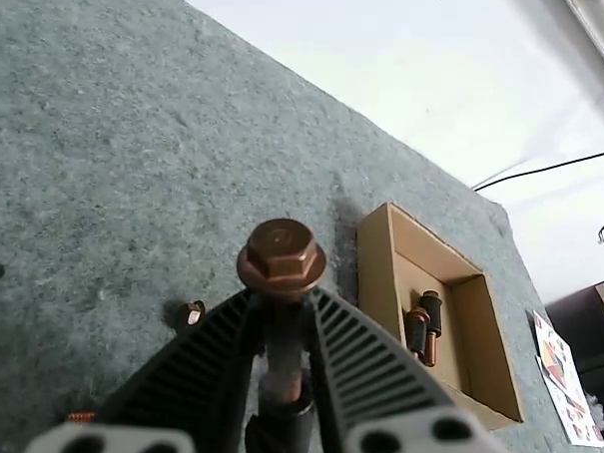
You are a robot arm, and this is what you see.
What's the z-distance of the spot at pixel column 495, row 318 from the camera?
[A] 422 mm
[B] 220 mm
A
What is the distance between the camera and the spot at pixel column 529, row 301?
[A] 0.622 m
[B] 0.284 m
A
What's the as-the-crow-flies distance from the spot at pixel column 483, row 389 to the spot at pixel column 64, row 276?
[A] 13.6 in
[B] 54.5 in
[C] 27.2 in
A
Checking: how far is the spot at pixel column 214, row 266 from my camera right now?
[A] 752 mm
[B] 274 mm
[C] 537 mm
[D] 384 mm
B
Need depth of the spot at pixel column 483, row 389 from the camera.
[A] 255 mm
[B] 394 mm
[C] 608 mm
B
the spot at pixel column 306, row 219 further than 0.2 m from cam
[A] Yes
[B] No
A
